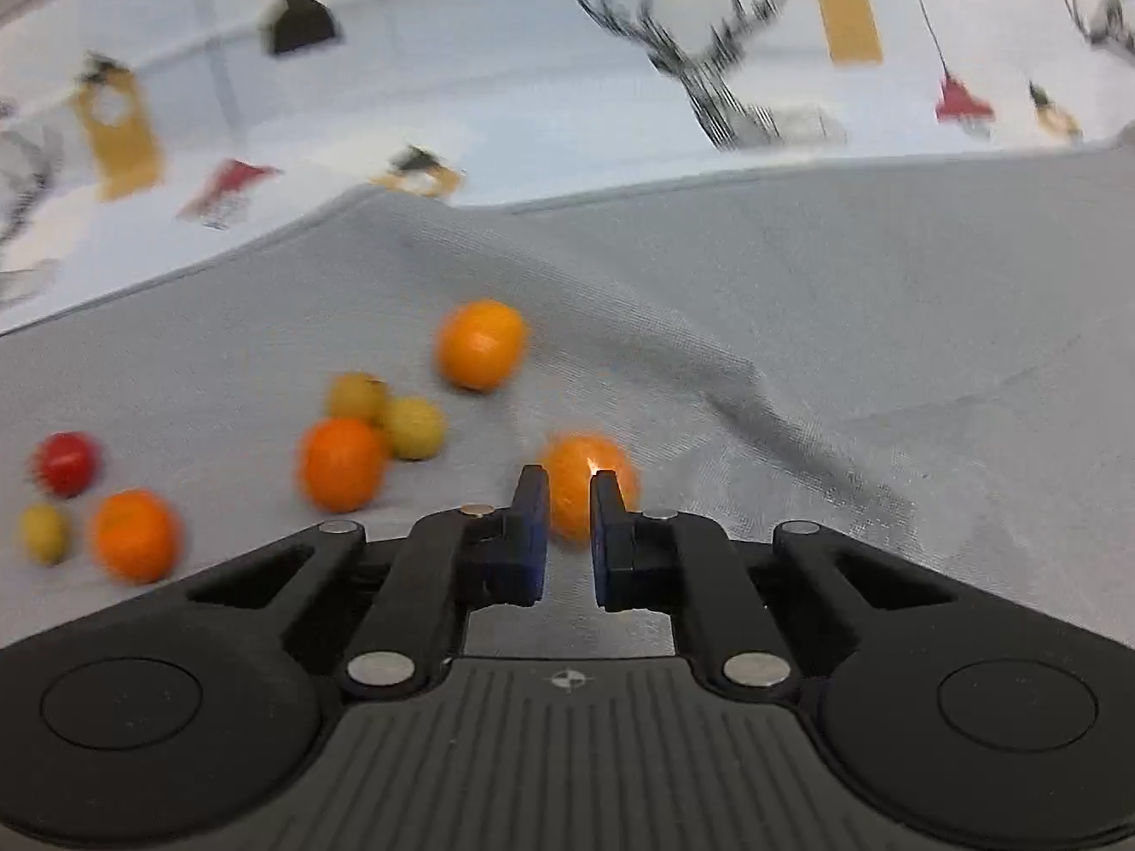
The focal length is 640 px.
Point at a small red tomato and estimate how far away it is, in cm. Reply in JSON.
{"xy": [66, 460], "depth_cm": 21.4}
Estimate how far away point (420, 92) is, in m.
0.43
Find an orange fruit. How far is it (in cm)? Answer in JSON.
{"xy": [479, 344], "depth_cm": 24.8}
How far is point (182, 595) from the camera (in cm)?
6.6
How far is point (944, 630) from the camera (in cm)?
5.8
